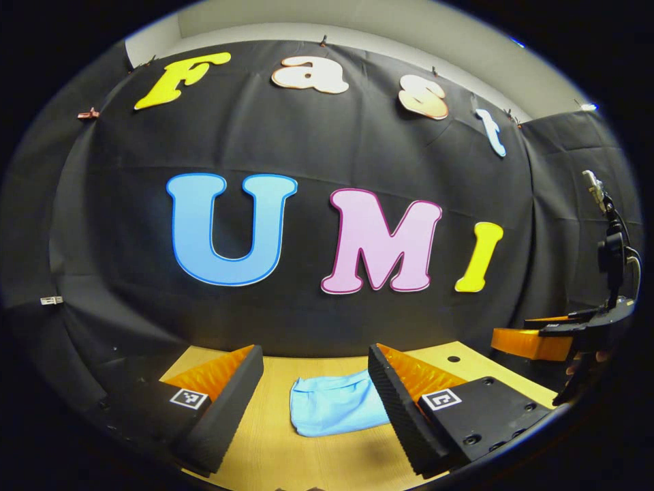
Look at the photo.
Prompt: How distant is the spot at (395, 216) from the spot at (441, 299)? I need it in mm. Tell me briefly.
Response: Looks like 351 millimetres.

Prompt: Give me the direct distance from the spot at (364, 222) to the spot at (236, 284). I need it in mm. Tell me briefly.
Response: About 360 millimetres, straight-line.

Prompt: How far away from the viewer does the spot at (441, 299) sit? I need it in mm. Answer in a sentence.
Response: It's about 622 millimetres away.

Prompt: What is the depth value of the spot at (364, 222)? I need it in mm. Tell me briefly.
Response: Around 527 millimetres.

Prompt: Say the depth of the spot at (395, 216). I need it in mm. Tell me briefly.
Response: Looks like 547 millimetres.

